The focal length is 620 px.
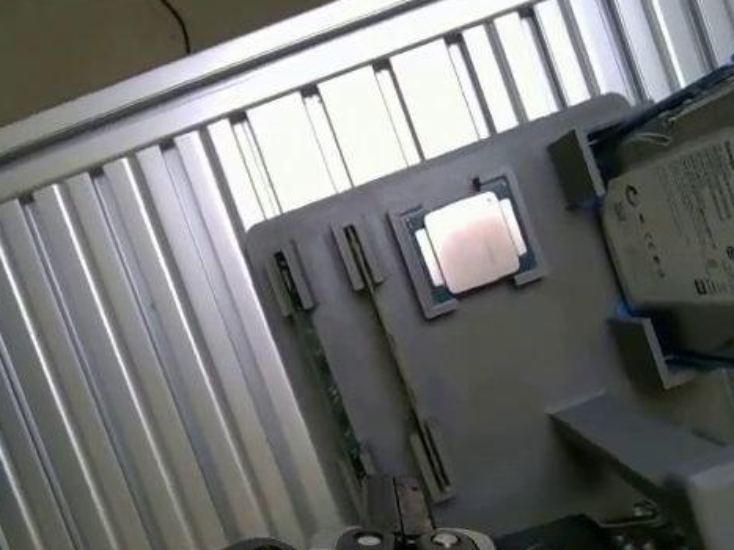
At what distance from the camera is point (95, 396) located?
325mm

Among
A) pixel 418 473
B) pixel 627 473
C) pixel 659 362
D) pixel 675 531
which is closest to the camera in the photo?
pixel 627 473

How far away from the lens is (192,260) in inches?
12.92

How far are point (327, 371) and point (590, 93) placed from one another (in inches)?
7.83

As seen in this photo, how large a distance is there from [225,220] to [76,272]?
0.09 meters

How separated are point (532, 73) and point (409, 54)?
65 millimetres

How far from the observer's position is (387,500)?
0.438ft

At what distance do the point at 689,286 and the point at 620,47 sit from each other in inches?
5.74

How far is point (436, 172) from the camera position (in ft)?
1.06

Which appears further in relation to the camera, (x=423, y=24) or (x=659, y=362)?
(x=423, y=24)

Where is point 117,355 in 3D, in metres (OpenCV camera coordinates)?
(-0.135, 0.044, 0.326)

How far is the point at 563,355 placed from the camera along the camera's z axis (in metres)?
0.32

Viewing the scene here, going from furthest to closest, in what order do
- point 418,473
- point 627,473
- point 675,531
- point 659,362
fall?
point 418,473 → point 659,362 → point 675,531 → point 627,473

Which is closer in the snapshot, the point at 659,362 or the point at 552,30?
the point at 659,362

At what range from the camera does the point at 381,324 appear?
318 millimetres

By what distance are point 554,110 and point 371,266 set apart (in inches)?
5.13

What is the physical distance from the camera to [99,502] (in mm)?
322

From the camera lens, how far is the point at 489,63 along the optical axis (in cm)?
33.2

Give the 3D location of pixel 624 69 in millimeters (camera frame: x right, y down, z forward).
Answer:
(134, -107, 334)

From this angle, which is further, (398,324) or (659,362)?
(398,324)

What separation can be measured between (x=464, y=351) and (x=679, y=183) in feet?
0.42

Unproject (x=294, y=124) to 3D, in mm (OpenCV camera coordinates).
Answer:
(-38, -79, 330)

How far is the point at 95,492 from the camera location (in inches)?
12.69
